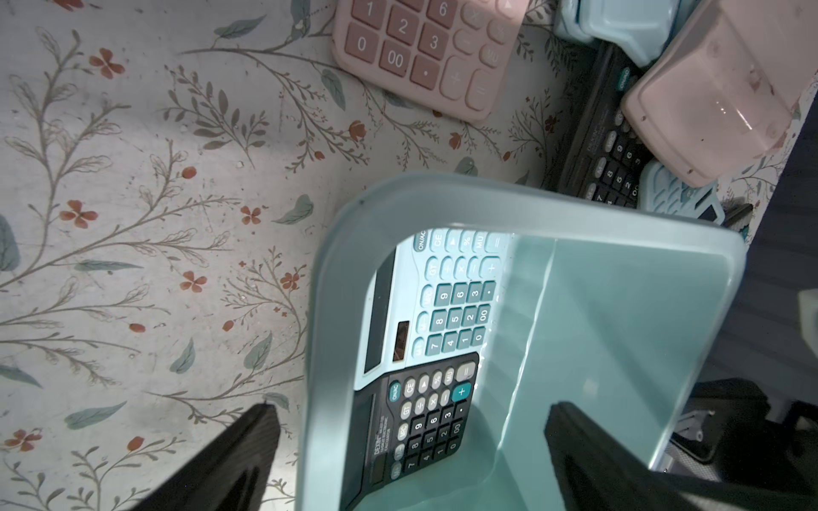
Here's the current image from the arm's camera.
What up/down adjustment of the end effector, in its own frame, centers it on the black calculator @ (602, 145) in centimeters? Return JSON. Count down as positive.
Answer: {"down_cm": -5.5}
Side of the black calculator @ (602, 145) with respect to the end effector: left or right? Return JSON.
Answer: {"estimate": "right"}
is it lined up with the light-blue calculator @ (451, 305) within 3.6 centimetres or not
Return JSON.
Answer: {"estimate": false}
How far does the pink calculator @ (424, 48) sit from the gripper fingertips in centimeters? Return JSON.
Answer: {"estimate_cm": 19.3}
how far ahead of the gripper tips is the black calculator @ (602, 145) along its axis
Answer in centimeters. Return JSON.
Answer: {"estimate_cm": 20.0}
